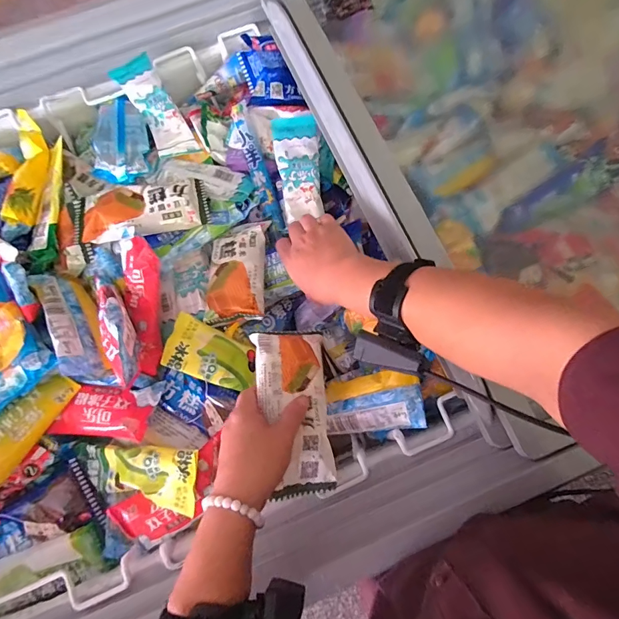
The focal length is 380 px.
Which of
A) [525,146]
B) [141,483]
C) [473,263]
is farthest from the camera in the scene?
[525,146]

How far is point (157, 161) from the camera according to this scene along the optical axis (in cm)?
58.3

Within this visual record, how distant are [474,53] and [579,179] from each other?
0.27 metres

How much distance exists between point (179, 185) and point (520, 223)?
472mm

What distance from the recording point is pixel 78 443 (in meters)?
0.49

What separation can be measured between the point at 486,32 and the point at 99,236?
664 millimetres

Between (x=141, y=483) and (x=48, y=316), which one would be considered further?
(x=48, y=316)

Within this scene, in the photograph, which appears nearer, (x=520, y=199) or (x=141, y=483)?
(x=141, y=483)

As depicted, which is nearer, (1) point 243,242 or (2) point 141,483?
(2) point 141,483

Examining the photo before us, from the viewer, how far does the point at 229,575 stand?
0.28 metres

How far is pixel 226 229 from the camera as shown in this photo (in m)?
0.53

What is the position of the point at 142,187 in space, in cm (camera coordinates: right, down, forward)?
(-23.2, -16.9, 53.4)

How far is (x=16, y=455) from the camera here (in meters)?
0.45

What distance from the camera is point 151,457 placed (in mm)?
439

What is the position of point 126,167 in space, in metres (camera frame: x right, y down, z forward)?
(-0.258, -0.199, 0.541)

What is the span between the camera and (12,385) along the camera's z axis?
1.513 feet

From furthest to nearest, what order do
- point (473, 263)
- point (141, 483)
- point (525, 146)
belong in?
point (525, 146) → point (473, 263) → point (141, 483)

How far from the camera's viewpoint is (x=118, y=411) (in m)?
0.46

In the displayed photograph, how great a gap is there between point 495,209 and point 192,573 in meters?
0.54

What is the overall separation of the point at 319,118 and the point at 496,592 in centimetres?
52.6

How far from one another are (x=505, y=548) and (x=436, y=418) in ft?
0.70

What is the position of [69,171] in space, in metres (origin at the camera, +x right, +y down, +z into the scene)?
(-0.370, -0.212, 0.591)

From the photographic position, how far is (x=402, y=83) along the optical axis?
60.4 cm
